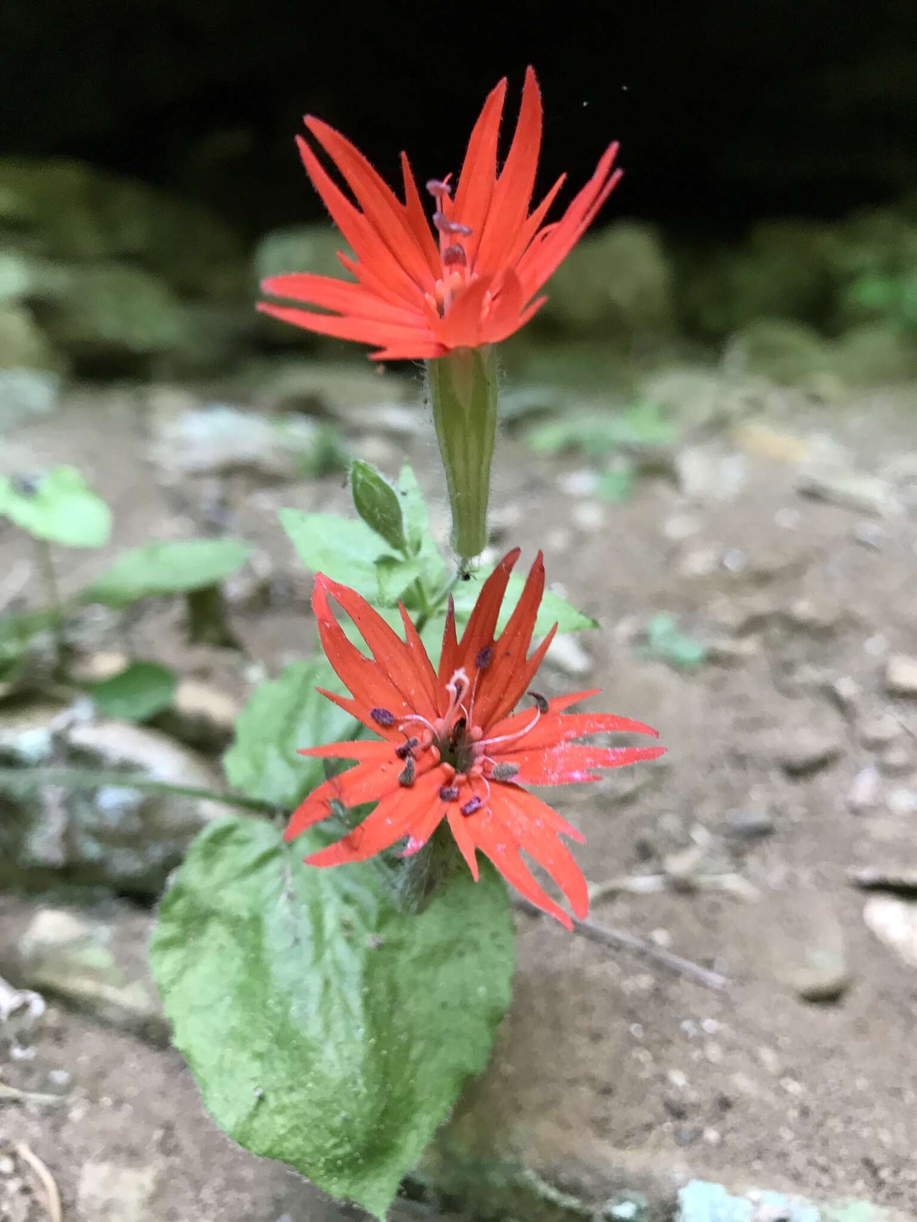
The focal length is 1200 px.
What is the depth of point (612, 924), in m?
0.171
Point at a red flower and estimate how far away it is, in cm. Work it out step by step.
Pixel: (459, 740)
Opposite edges: (312, 604), (587, 897)
Apparent size = sqrt((587 - 312)**2 + (897 - 604)**2) = 402 px
Actual size ~ 4.2 cm
Distance from the camera = focal length * actual size / apparent size = 1200 * 4.2 / 402 = 12.5 cm
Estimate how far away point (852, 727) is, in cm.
20.8
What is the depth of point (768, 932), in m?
0.171
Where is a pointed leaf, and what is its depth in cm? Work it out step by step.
Pixel: (168, 570)
Opposite edges: (83, 592), (251, 549)
Apparent size = sqrt((251 - 83)**2 + (592 - 549)**2) = 173 px
Actual size ~ 2.9 cm
Distance from the camera = focal length * actual size / apparent size = 1200 * 2.9 / 173 = 20.1 cm
